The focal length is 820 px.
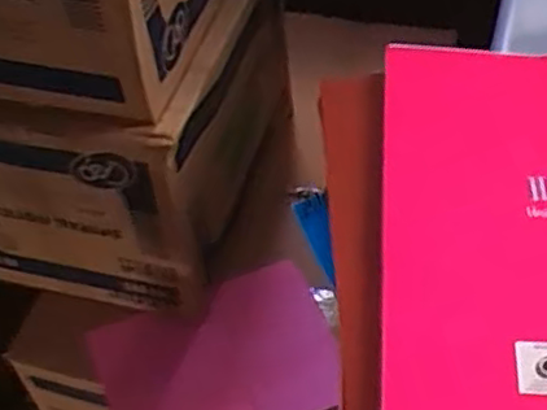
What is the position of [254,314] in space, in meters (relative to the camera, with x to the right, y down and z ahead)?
(-0.021, 0.125, 0.933)

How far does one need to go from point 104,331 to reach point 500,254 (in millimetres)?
640

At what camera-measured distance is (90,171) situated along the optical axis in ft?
2.733

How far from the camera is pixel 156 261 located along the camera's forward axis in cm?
91.6

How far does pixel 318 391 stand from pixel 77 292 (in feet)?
1.053

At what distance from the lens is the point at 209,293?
94.3 centimetres

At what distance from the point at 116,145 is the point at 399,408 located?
488 mm

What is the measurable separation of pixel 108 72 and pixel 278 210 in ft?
1.487

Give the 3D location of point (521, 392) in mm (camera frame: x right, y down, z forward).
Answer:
(120, 91, 396)

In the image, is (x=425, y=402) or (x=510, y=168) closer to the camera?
(x=425, y=402)

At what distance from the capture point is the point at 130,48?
74.3 centimetres

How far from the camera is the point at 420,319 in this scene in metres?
0.413

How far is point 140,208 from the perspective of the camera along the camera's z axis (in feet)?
2.807

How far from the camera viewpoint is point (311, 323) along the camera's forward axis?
941 millimetres

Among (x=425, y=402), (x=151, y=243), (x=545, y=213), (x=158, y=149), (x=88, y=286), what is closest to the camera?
(x=425, y=402)

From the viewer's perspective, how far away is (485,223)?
442 millimetres

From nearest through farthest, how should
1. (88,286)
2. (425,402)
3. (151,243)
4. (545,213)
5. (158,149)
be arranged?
1. (425,402)
2. (545,213)
3. (158,149)
4. (151,243)
5. (88,286)

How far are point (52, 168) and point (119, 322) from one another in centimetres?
23.3

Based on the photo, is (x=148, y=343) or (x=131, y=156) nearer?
(x=131, y=156)

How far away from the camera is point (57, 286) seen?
39.39 inches

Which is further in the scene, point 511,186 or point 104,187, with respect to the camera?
point 104,187

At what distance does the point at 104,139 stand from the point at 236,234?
0.361 metres

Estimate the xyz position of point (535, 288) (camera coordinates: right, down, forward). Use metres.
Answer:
(0.135, 0.043, 0.420)
